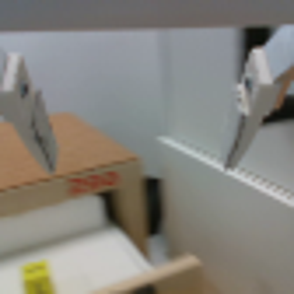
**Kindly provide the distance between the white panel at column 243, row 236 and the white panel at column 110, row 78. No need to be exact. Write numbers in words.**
Fifty centimetres

